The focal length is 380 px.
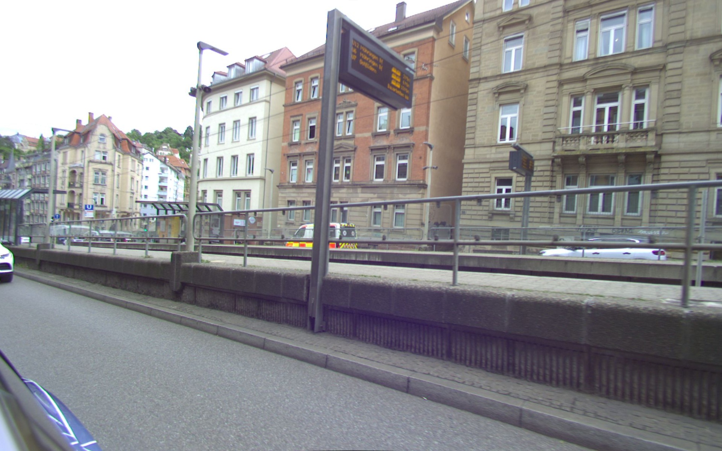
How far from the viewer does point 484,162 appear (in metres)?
22.4

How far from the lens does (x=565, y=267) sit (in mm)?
10037

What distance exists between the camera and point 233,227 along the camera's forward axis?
1493 inches

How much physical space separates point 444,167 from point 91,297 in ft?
77.0

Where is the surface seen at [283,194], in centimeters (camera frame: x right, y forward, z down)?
(-639, 3334, -258)

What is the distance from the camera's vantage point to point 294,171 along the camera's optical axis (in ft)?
108

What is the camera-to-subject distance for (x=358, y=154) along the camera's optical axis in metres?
28.2

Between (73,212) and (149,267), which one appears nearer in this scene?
(149,267)

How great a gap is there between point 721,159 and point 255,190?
3190 cm

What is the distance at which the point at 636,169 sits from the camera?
709 inches

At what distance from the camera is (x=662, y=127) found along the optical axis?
17480 mm

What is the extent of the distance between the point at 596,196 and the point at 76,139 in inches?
3212

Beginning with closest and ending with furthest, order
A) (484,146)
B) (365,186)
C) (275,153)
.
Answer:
(484,146) < (365,186) < (275,153)

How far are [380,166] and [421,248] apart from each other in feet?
52.2

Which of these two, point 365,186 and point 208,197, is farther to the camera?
point 208,197

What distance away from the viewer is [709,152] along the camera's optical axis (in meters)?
16.3

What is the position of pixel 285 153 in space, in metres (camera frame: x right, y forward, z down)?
(-6.24, 33.37, -6.08)

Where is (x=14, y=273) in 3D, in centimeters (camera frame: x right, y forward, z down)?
(-1178, 1294, 164)

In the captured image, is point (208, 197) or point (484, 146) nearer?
point (484, 146)

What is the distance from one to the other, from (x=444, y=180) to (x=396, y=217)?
4.58 metres

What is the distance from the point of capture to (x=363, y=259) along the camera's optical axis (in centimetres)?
1425

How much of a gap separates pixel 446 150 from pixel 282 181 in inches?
570

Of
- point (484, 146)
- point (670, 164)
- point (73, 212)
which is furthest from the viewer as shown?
point (73, 212)
